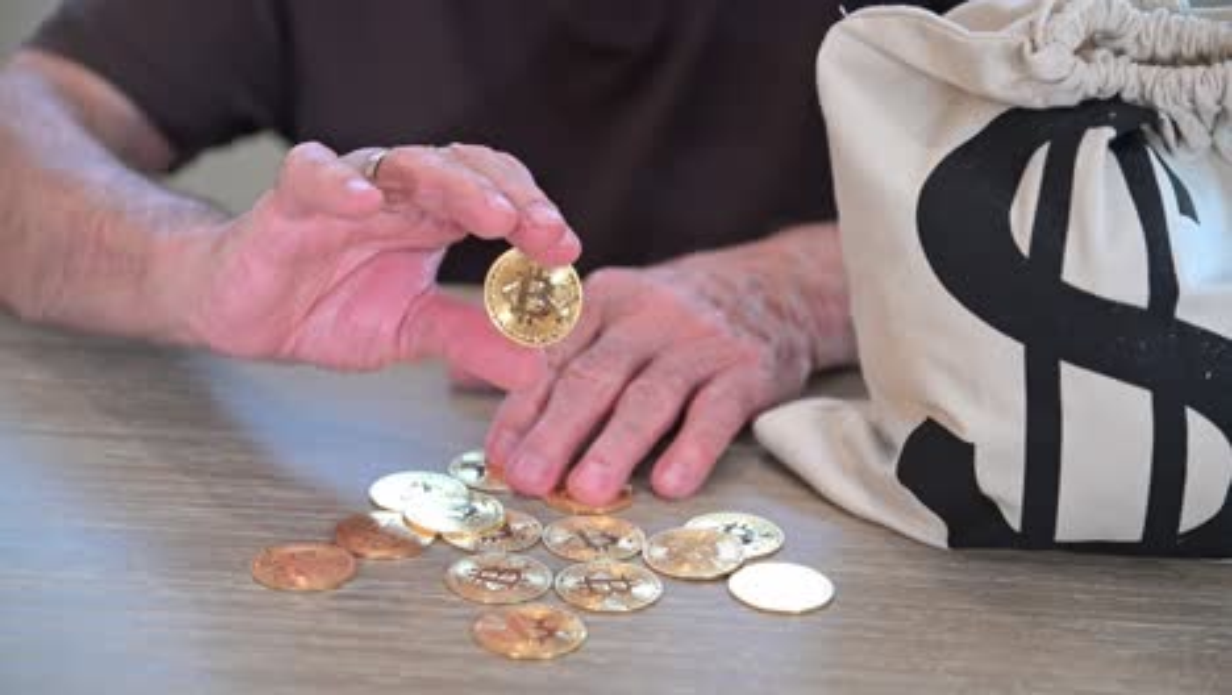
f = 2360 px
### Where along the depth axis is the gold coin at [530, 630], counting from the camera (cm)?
~81.3 cm

